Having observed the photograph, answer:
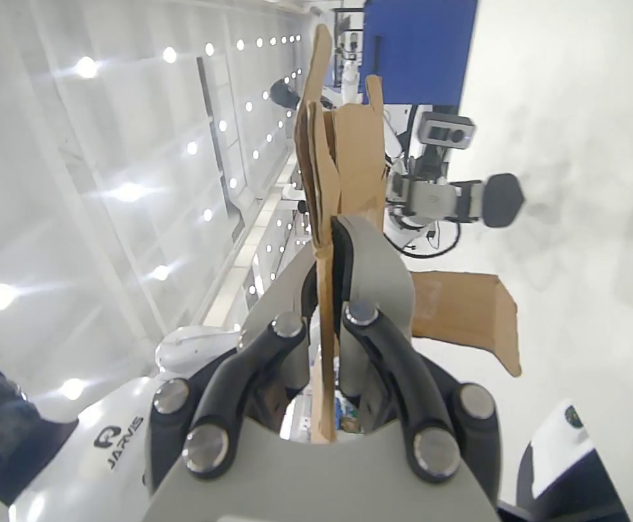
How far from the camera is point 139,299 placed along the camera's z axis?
15.459ft

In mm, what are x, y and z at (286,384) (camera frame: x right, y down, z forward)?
(-7, 34, 89)

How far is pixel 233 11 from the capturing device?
5.818 m

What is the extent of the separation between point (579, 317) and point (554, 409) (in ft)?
0.362

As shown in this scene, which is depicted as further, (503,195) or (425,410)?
(503,195)

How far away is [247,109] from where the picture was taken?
6.755 m

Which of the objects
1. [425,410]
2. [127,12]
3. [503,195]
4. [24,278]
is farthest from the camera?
[127,12]

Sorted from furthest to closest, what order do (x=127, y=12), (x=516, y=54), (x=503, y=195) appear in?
(x=127, y=12) → (x=516, y=54) → (x=503, y=195)

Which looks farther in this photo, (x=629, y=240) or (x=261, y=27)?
(x=261, y=27)

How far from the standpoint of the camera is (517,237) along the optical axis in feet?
1.338

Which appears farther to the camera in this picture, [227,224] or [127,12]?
[227,224]

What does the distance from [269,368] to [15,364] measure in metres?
4.469

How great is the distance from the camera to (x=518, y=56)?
0.394m

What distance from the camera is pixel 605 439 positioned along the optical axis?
26.5cm

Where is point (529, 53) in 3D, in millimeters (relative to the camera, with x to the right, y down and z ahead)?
(277, -268, 368)

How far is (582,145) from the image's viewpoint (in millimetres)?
290

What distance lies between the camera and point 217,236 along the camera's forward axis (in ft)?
20.922

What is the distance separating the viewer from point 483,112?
1.634 ft

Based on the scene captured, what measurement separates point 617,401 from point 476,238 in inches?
12.40

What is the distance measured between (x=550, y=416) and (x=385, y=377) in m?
0.384

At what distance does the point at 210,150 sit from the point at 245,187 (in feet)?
4.104

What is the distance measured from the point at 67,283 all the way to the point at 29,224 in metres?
0.799

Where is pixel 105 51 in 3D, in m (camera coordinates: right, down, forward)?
(-2.963, -2.937, 3.942)
